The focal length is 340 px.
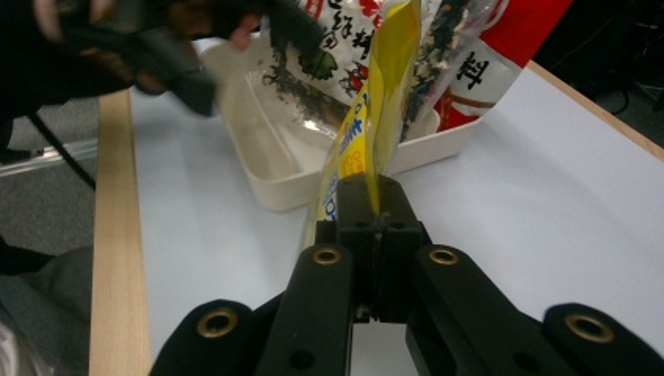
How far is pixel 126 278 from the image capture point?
25.9cm

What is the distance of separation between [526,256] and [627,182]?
0.501 feet

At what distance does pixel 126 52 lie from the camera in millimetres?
156

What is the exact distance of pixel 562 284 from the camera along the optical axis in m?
0.26

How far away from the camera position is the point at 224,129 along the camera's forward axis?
359 millimetres

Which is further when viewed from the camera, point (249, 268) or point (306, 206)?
point (306, 206)

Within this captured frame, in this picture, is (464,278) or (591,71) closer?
(464,278)

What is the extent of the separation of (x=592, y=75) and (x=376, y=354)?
1598 millimetres

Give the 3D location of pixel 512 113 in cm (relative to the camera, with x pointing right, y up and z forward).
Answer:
(21.0, 8.7, 39.0)

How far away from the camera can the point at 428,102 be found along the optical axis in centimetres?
27.1

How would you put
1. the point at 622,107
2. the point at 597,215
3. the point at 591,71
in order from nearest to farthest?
the point at 597,215
the point at 591,71
the point at 622,107

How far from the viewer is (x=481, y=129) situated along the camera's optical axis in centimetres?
37.0

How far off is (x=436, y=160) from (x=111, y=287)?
29.7 centimetres

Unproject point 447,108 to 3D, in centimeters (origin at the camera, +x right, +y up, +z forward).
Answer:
(10.6, 7.3, 30.9)

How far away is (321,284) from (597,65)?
66.00 inches

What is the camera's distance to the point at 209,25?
21.3 centimetres

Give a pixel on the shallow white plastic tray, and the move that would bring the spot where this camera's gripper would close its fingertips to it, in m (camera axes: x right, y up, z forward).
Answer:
(274, 168), offset (-0.061, 0.027, 0.208)

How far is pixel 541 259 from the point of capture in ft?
0.89
